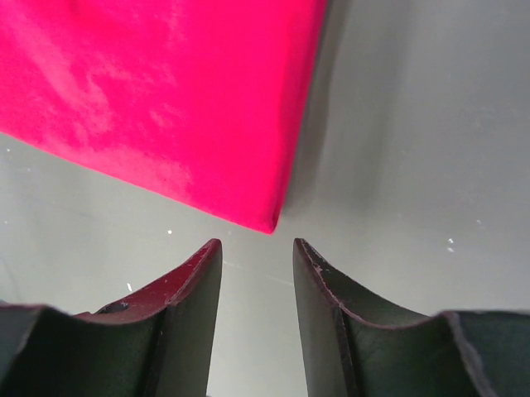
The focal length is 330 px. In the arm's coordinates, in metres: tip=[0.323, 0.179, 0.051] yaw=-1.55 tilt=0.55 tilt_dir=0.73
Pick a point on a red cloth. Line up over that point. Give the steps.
Red cloth: pixel (174, 97)
Going straight down, the gripper lands at: (273, 222)
Error right in the image ≈ -0.054 m
Error up in the image ≈ 0.058 m
Image right, in the arm's axes = (cos(yaw), sin(yaw)) = (cos(-1.55), sin(-1.55)) = (0.021, -1.000)
Image up, in the arm's axes = (-sin(yaw), cos(yaw)) = (1.000, 0.021)
Move = error right × image right + error up × image up = -0.054 × (0.021, -1.000) + 0.058 × (1.000, 0.021) = (0.057, 0.055) m
Goal = tip + move = (0.323, 0.179) + (0.057, 0.055) = (0.380, 0.234) m
Length of the move = √(0.057² + 0.055²) = 0.079 m
Already lined up (within 0.02 m)? 0.079 ≥ 0.02, so no
